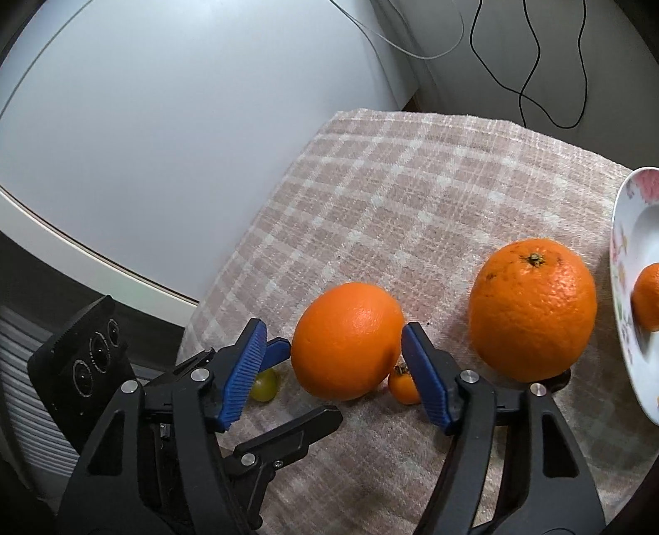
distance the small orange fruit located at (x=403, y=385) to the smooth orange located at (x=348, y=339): 44mm
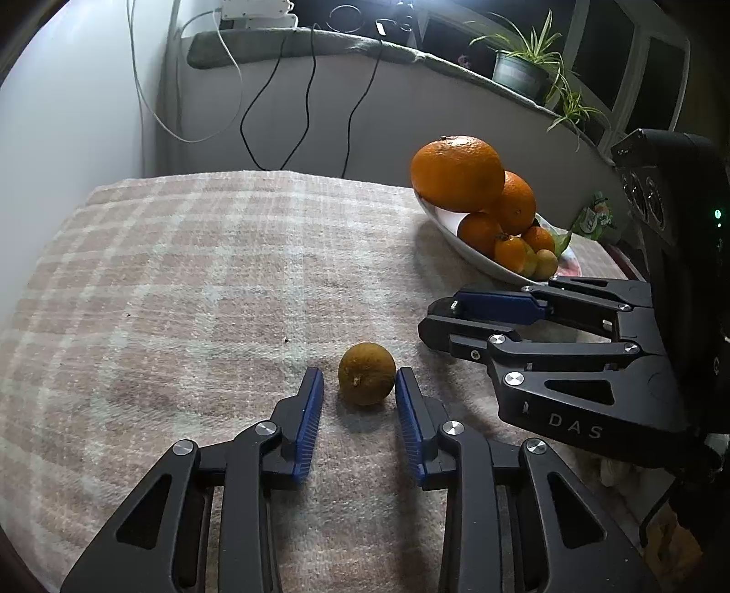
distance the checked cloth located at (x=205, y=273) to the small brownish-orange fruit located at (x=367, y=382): 118mm
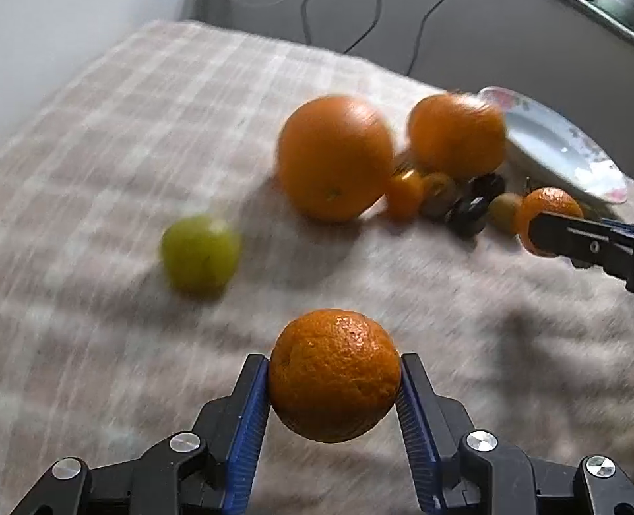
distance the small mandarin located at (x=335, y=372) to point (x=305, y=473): 58mm
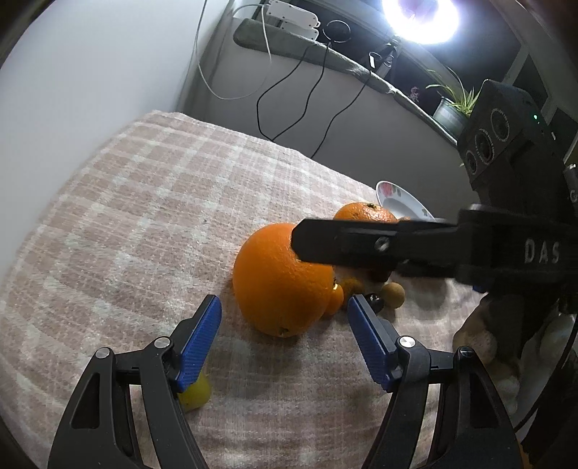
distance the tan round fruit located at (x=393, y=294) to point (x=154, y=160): 284mm
